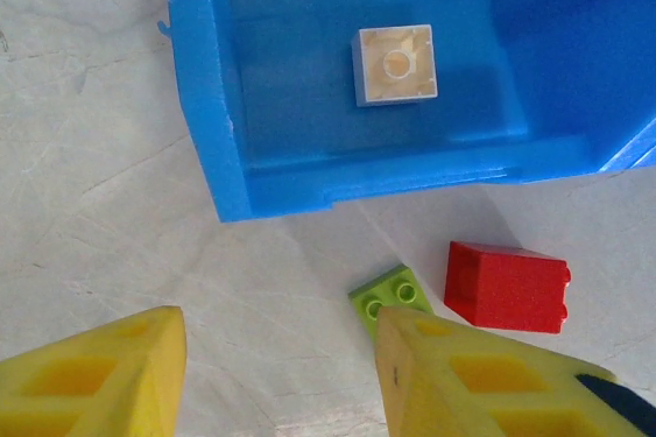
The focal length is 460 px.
Would reaching the lime green lego @ (395,288) require the gripper fingertips to move farther than 88 millimeters in a straight line?
A. Yes
B. No
Answer:
A. Yes
If you use the red lego @ (509,288) as a reference, is the lime green lego @ (395,288) on the left or the right in the photo?
A. left
B. right
Answer:
A. left
